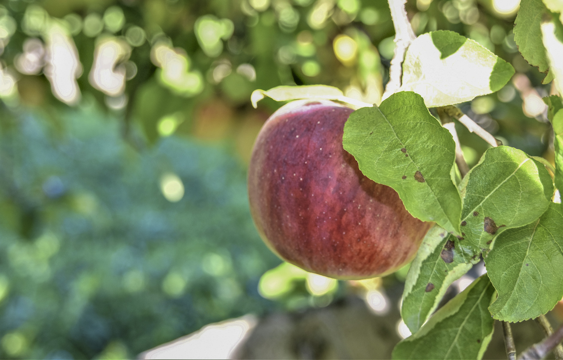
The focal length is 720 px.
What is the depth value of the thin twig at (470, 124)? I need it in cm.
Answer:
28.0 cm
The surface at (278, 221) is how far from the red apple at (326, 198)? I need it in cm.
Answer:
3.2 cm
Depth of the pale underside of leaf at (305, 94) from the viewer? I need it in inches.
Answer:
11.9 in
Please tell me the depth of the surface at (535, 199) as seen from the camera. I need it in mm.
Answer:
245 mm
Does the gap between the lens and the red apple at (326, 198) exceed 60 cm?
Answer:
no
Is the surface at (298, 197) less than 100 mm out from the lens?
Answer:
no
